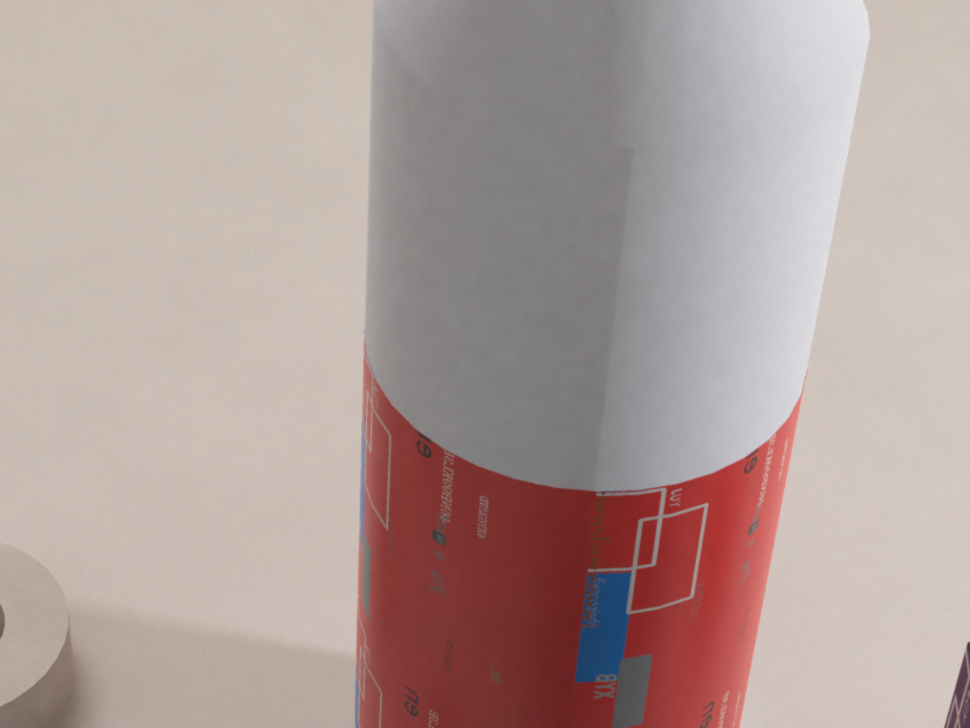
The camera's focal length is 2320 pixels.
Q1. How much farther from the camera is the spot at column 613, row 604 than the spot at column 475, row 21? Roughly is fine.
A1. Approx. 7cm

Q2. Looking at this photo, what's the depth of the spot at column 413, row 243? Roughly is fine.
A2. Approx. 41cm

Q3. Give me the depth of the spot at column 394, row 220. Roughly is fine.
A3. Approx. 42cm

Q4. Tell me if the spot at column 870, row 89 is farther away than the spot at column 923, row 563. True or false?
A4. True

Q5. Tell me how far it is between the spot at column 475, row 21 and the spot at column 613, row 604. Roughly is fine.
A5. Approx. 13cm

